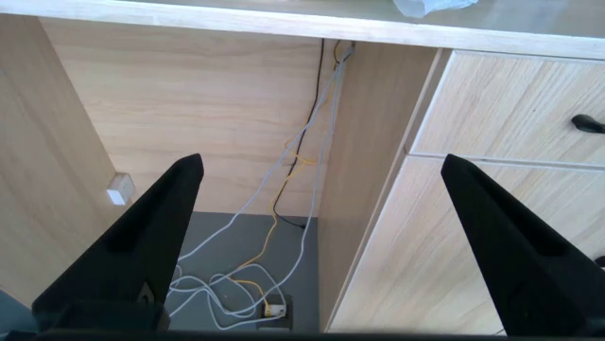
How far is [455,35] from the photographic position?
268 mm

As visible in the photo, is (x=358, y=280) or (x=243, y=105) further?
(x=243, y=105)

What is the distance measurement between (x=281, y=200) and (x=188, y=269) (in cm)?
41.0

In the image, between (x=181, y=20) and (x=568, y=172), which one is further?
(x=568, y=172)

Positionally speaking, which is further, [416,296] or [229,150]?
[229,150]

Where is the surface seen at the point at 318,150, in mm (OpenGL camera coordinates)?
(44, 95, -1025)

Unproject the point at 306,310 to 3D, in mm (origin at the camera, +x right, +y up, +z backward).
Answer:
(8, -435, -1077)

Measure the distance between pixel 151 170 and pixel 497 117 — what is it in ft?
3.549

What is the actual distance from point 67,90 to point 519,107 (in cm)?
103.3

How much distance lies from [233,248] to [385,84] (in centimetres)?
90.9

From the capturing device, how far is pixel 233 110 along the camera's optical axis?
931 mm

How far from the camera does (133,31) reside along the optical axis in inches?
30.58

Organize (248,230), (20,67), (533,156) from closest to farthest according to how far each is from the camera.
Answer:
1. (533,156)
2. (20,67)
3. (248,230)

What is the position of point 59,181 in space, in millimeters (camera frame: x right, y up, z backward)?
(-666, -1, -867)

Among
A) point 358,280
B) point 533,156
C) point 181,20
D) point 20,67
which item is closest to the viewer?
point 181,20

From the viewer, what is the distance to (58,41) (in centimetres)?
80.0

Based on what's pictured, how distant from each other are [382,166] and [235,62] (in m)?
0.550

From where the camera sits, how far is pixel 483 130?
344 mm

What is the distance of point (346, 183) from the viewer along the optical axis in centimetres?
70.0

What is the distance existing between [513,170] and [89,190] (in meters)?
1.100

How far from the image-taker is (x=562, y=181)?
401 millimetres

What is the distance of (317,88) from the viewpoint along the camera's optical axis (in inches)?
34.14

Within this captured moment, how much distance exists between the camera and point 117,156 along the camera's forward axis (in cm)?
108.1
